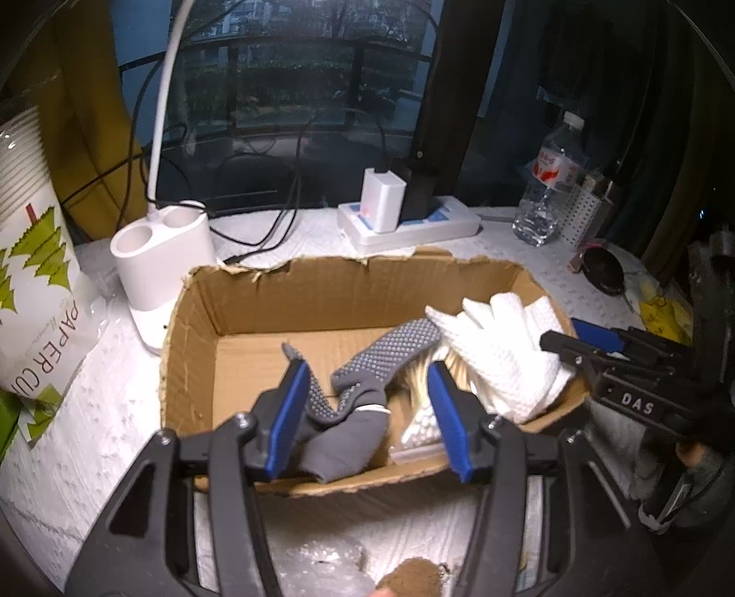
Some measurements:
**Camera distance of the white knit glove near column 501, row 354 in millimetres? Answer in JSON.**
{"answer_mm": 166}

**Depth estimate for the surface at column 489, row 239, please. Answer in millimetres. Answer in JSON.**
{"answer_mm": 375}

**Report the depth value at the surface at column 184, row 217. Answer in millimetres. Answer in JSON.**
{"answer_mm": 194}

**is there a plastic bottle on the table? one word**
yes

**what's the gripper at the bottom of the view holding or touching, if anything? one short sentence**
Its jaws are open and it isn't holding anything.

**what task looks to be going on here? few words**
sorting items in a cardboard box

